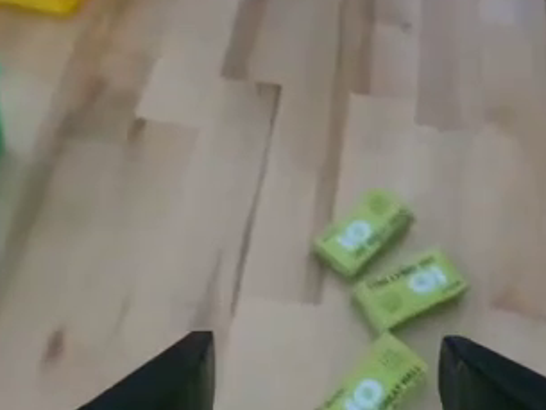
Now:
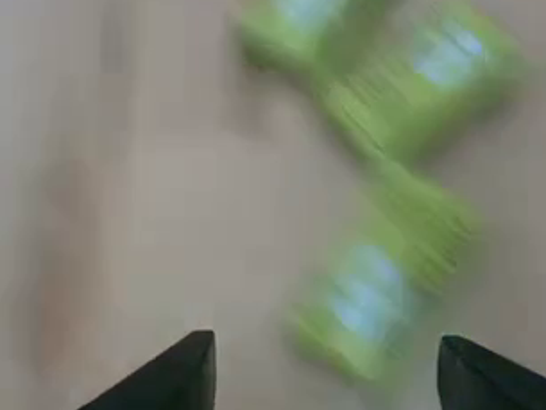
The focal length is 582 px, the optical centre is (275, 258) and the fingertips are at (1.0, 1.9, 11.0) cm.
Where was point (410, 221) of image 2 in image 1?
[392, 364]
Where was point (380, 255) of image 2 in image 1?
[373, 380]
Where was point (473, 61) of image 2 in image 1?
[439, 283]
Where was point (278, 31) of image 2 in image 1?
[334, 251]
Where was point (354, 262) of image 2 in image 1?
[358, 382]
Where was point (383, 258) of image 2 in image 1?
[375, 382]
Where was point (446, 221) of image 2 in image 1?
[413, 368]
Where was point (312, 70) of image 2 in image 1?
[350, 275]
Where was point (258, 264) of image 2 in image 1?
[305, 376]
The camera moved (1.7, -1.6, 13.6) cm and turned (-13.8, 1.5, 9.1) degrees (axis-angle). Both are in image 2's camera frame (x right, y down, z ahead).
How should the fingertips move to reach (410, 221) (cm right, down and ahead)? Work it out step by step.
Same point in image 1: (392, 364)
Lens distortion: small, but the parallax is too slight for a reliable depth
Depth ≈ 16.1 cm
Right of the camera = (x − centre x) × depth ÷ focal length = (410 − 275) × 16.1 ÷ 582 = 3.7 cm
Down from the camera = (y − centre y) × depth ÷ focal length = (221 − 258) × 16.1 ÷ 582 = -1.0 cm
Offset = (right, down, depth) − fingertips = (3.7, -1.0, 16.1) − (1.0, 1.9, 11.0) = (2.7, -2.9, 5.1) cm
Between the fingers? no
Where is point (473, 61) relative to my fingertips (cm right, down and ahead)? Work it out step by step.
Same point in image 1: (439, 283)
Lens distortion: small
Without the rotation = (439, 283) rotated by (13.8, -1.5, -9.1) degrees = (417, 116)
Shift in x = 417 − 473 = -56 px
Pixels from centre = 417 − 275 = 142 px
Depth = (focal length × move right − pixels from centre × move ahead) ÷ shift = (582 × 1.7 − 142 × 13.6) ÷ (-56) = (989.4 − 1931.2) ÷ (-56) = -941.8 ÷ (-56) = 16.8 cm
Right of the camera = (x − centre x) × depth ÷ focal length = (473 − 275) × 16.8 ÷ 582 = 5.7 cm
Down from the camera = (y − centre y) × depth ÷ focal length = (61 − 258) × 16.8 ÷ 582 = -5.7 cm
Offset = (right, down, depth) − fingertips = (5.7, -5.7, 16.8) − (1.0, 1.9, 11.0) = (4.7, -7.6, 5.8) cm
Between the fingers? no
